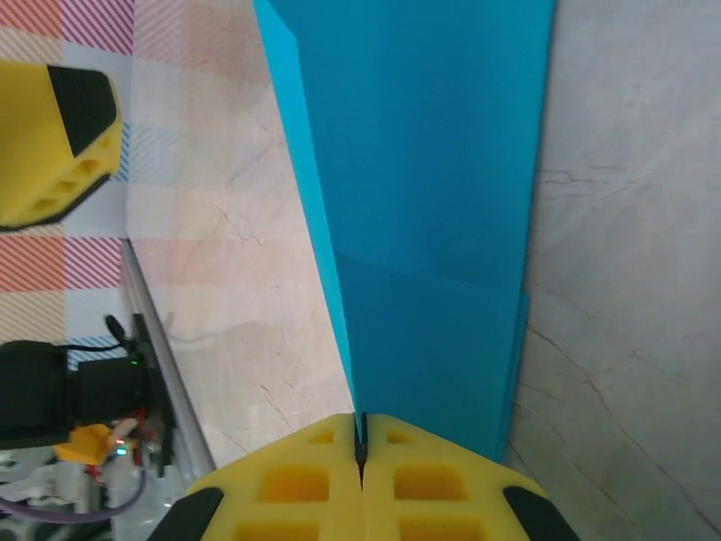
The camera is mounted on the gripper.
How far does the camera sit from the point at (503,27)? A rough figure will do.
8 centimetres
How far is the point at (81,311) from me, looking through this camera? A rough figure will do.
69 centimetres
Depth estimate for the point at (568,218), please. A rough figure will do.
8 centimetres
